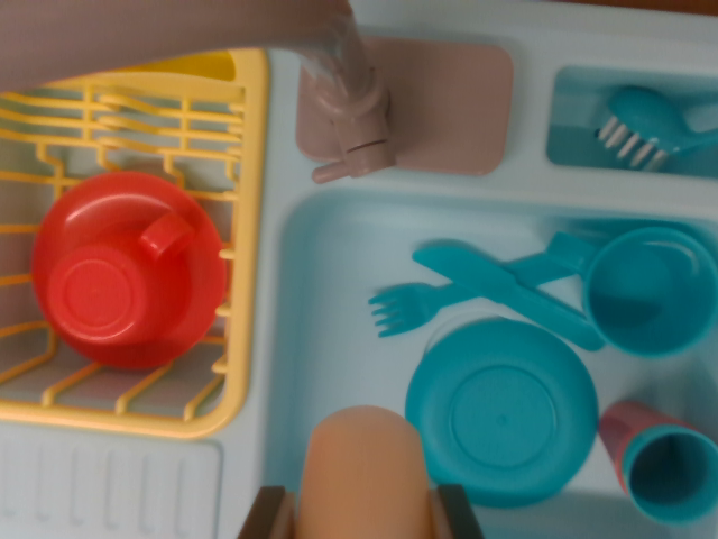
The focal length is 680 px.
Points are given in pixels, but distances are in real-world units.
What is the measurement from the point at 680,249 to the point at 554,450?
116 mm

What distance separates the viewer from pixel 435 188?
291 millimetres

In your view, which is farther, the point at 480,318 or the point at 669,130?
the point at 480,318

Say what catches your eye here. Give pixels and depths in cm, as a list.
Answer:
- teal knife (505, 292): 35.0 cm
- red bowl (127, 270): 31.1 cm
- yellow drying rack (241, 168): 28.8 cm
- brown tap (350, 106): 22.8 cm
- pale blue toy sink basin (325, 281): 35.6 cm
- round teal plate (502, 410): 34.8 cm

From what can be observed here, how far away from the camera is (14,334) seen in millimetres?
345

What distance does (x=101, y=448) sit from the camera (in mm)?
311

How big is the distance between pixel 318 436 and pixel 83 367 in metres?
0.222

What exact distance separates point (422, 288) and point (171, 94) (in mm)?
154

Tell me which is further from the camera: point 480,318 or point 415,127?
point 480,318

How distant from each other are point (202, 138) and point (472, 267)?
0.485 ft

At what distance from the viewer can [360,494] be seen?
0.143 metres

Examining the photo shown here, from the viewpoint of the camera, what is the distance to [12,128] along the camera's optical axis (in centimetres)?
32.9

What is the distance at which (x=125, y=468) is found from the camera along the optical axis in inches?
12.25

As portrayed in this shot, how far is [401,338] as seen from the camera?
1.174 ft

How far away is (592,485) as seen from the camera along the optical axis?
0.359 meters

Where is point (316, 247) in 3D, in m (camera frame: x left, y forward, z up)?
(0.024, 0.349, 0.015)

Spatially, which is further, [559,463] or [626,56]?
[559,463]

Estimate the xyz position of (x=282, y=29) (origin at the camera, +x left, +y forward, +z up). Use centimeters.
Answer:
(1.7, 14.7, 5.3)
